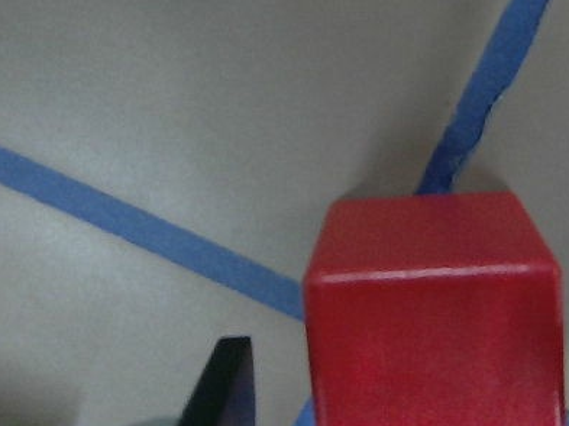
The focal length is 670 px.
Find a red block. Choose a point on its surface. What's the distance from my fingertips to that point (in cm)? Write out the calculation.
Where the fingertips would meet: pixel (420, 358), depth ≈ 16.0 cm
Red block: pixel (433, 290), depth ≈ 12.6 cm
Ahead = object depth - fingertip depth = 12.6 - 16.0 = -3.4 cm
Right of the fingertips ≈ 0.0 cm
Down from the fingertips ≈ -2.5 cm
Distance = √(ahead² + right² + down²) = √((-3.4)² + 0.0² + (-2.5)²) = 4.2 cm
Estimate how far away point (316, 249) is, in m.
0.142
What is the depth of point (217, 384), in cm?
12.8
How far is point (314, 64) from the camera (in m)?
0.170
